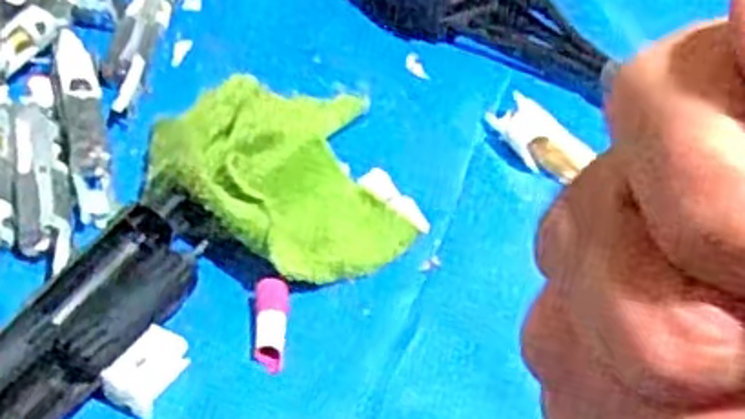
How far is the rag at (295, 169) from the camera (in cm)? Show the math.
Edges: (153, 128), (416, 237)
Physical size ≈ 11.6 cm
Size in the image = √((416 - 153)² + (237 - 128)²) = 285 px
Focal length ≈ 1030 px
Depth = focal length · physical size / size in the image = 1030 · 11.6 / 285 = 41.9 cm
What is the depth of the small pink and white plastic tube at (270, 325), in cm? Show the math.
Edges: (272, 276), (270, 373)
Physical size ≈ 3.5 cm
Size in the image = √((272 - 270)² + (373 - 276)²) = 97 px
Depth = focal length · physical size / size in the image = 1030 · 3.5 / 97 = 37.2 cm
